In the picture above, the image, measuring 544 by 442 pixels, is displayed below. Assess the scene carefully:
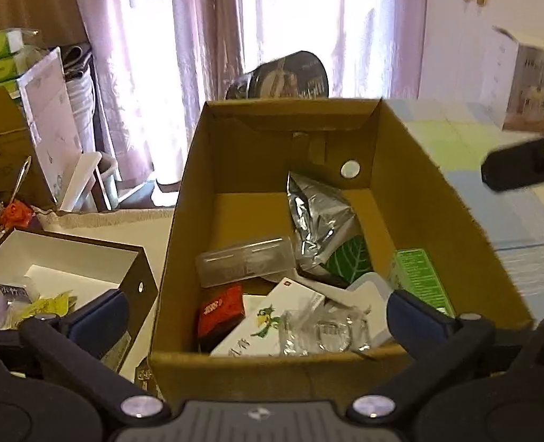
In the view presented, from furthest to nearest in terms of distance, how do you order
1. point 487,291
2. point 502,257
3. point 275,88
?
point 275,88 → point 502,257 → point 487,291

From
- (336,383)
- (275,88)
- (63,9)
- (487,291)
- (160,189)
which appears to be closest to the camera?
(336,383)

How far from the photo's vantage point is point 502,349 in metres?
0.08

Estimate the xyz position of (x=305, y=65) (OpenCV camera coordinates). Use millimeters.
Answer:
(58, -259, 623)

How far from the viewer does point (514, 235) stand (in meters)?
0.44

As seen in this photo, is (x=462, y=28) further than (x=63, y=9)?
No

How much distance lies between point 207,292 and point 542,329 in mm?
297

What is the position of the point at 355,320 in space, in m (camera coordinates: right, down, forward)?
(0.064, 0.077, 0.295)

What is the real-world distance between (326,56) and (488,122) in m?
0.97

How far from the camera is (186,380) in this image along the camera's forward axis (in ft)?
0.60

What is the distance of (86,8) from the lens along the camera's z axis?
1.29 metres

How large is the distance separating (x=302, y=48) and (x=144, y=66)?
2.136 feet

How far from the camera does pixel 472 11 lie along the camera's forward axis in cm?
100.6

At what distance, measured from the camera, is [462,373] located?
0.250 ft

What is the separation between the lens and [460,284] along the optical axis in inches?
10.72

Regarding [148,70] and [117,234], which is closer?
[117,234]

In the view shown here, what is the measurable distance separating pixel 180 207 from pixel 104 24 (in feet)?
4.76

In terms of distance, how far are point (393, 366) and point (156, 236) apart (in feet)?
2.36

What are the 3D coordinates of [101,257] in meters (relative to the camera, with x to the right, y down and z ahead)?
(-0.319, 0.073, 0.695)

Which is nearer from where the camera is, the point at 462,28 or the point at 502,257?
the point at 502,257

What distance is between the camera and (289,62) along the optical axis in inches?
23.18

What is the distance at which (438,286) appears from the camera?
0.989 feet

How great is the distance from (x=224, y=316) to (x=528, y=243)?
382mm
